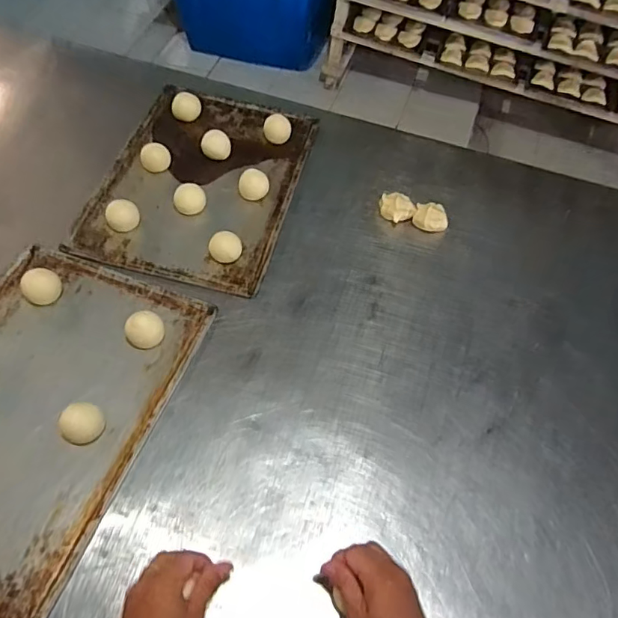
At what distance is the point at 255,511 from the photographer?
604mm

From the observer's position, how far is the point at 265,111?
101.2 centimetres

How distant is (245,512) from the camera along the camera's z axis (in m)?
0.604

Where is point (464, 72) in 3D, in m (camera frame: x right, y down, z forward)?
(0.622, -0.949, 1.998)

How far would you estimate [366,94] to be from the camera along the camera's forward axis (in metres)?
2.279

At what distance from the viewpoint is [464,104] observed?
219.7 cm

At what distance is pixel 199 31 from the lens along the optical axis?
7.547ft

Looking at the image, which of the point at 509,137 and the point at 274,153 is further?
the point at 509,137

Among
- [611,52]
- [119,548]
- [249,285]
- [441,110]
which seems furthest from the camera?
[441,110]

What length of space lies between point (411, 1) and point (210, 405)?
1.854 metres

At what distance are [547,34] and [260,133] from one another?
146.1 centimetres

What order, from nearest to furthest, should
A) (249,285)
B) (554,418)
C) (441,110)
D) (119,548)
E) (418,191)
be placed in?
(119,548), (554,418), (249,285), (418,191), (441,110)

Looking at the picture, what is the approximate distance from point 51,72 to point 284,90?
4.851 feet

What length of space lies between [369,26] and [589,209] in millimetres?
1494

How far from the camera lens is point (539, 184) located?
96.5cm

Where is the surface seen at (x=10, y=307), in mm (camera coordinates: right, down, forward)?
(-446, -3, 744)

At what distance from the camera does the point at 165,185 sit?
901 millimetres

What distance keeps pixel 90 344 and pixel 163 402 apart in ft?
0.479

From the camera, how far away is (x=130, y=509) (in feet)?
1.962

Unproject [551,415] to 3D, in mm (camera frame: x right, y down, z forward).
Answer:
(342, 150, 702)

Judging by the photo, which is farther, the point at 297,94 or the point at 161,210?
the point at 297,94

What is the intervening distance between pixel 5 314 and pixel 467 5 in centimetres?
192.0

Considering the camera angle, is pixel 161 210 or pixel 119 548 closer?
pixel 119 548
